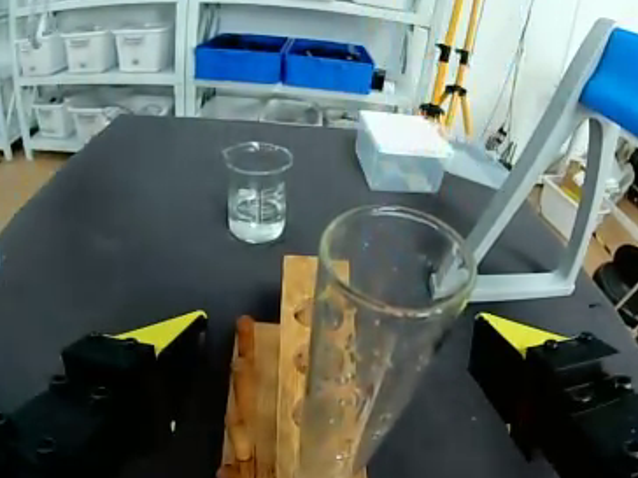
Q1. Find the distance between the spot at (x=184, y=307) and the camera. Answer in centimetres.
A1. Around 29.1cm

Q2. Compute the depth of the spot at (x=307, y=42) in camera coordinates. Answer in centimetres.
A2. Around 191.1cm

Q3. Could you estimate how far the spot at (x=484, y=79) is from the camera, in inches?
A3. Around 83.8in

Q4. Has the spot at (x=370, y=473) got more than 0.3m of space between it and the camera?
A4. Nope

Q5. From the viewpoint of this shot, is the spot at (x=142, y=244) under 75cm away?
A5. Yep

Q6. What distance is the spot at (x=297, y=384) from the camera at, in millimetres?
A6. Around 159mm

